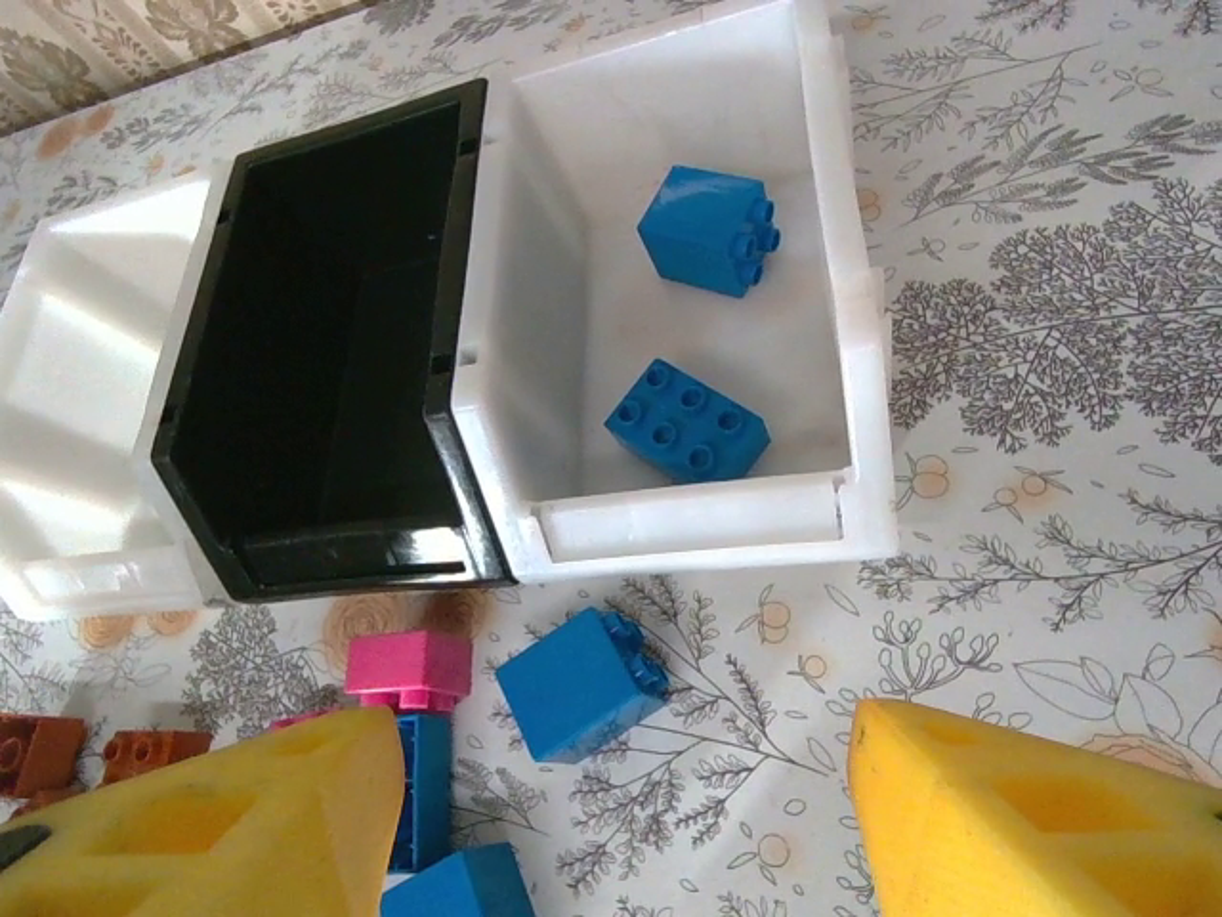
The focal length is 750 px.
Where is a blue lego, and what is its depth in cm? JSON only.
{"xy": [707, 230], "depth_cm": 27.0}
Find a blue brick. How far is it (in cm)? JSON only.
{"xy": [583, 686], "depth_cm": 22.5}
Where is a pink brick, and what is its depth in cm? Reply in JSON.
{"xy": [417, 669], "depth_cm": 24.6}
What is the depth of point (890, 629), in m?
0.231
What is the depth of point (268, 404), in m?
0.300
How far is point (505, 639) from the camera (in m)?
0.274
